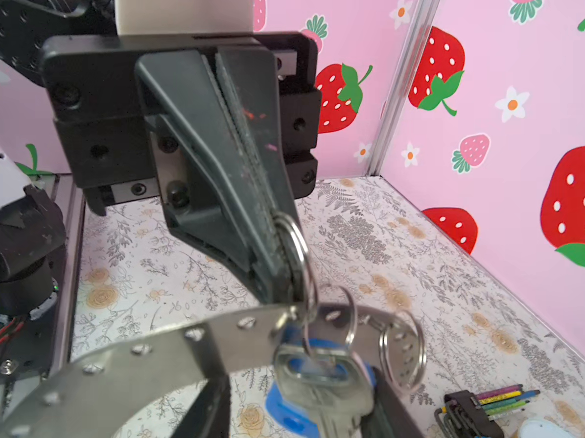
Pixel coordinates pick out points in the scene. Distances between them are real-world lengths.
how far between point (31, 345) and point (6, 367)
30 millimetres
Quick sanity check: point (6, 367) more than 240 millimetres out from the camera? (Y/N)
Y
How far off is point (385, 416) from whoever took this picture?
76 millimetres
In this picture, how far from the camera is point (31, 345)?
385 millimetres
please estimate depth for point (122, 294)
470 millimetres
I need to know which of point (518, 285) and point (245, 412) is farther from the camera.
point (518, 285)
